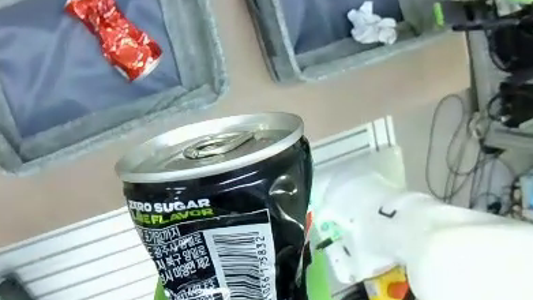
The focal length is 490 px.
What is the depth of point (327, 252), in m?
0.869
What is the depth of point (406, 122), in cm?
180.7
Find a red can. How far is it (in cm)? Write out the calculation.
Pixel: (134, 53)
Edges: (99, 43), (126, 18)
Span in pixels = √((126 - 99)² + (43 - 18)²) = 37 px
Physical span ≈ 4.2 cm
Depth = focal length · physical span / span in pixels = 490 · 4.2 / 37 = 55.6 cm
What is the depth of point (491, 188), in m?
2.011
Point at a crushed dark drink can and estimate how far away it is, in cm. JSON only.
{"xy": [216, 190], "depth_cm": 11.0}
